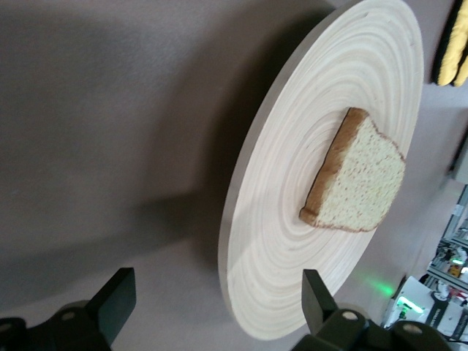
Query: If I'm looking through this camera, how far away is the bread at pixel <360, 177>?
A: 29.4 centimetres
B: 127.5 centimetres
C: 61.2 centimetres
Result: A
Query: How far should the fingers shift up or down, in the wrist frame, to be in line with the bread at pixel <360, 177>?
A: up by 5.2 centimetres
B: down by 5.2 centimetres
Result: A
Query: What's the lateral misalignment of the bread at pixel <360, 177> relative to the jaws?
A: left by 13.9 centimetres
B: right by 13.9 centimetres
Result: B
